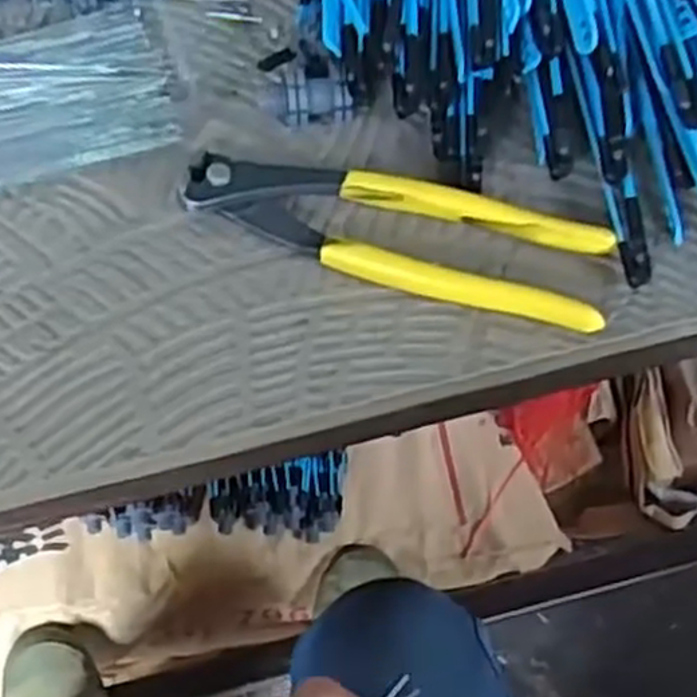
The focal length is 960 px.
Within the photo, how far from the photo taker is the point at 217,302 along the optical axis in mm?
367

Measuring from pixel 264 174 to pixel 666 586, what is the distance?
840mm

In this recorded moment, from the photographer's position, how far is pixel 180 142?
0.400 m

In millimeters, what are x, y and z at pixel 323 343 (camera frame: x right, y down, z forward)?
(-9, -1, 360)

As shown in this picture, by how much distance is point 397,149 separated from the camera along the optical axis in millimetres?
406

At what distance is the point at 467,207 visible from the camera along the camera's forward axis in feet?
1.242

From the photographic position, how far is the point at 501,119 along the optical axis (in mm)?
410

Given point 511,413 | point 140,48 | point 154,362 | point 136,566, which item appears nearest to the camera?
point 154,362

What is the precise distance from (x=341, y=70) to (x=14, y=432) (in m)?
0.190

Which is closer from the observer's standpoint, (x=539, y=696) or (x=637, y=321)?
(x=637, y=321)

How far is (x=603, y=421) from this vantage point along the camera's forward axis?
101.1 centimetres

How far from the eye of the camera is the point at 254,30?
0.432 metres

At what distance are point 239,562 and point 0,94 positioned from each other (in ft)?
1.865

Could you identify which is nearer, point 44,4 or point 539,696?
point 44,4

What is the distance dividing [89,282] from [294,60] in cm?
13.4

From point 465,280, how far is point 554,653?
77.5 centimetres

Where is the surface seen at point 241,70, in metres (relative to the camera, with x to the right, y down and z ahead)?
(-0.046, -0.119, 0.420)

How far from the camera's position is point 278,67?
421mm

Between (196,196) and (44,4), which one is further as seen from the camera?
(44,4)

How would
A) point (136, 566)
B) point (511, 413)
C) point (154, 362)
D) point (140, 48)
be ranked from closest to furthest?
point (154, 362) < point (140, 48) < point (136, 566) < point (511, 413)

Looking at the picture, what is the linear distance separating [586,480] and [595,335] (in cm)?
73.1

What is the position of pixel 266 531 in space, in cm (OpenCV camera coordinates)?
(-7.6, 16.8, 87.3)

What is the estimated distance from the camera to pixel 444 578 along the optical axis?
3.053 ft
